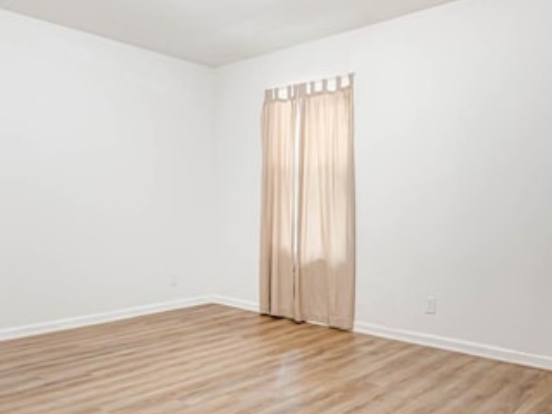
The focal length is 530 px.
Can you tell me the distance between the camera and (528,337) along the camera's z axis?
11.9ft

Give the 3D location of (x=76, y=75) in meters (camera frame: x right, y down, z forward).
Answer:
(-1.77, -1.17, 4.73)

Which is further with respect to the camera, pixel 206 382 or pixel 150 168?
pixel 150 168

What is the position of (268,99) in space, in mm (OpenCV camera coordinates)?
(-78, -1078, 5333)

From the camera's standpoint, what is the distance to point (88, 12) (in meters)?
4.31

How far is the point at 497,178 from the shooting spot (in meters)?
3.80

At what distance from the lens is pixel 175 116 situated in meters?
5.53

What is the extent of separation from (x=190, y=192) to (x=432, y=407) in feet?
11.7

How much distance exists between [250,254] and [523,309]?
8.93 ft

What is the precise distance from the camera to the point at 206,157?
5858 millimetres

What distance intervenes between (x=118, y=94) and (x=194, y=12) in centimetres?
123

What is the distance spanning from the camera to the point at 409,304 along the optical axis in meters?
4.25

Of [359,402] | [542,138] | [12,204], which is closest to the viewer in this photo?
[359,402]

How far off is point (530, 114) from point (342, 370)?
217cm

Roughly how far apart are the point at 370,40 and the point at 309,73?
693 mm

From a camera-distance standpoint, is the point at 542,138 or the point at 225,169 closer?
the point at 542,138

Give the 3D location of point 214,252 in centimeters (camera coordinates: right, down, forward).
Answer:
(-68, 51, 587)

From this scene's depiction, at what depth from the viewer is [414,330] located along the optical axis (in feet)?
13.8

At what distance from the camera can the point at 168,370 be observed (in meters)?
3.49

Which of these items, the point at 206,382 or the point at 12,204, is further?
the point at 12,204

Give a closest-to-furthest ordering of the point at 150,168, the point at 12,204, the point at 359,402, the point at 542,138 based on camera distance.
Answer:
the point at 359,402 → the point at 542,138 → the point at 12,204 → the point at 150,168

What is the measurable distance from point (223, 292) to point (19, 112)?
270 cm

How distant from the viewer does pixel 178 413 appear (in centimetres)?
279
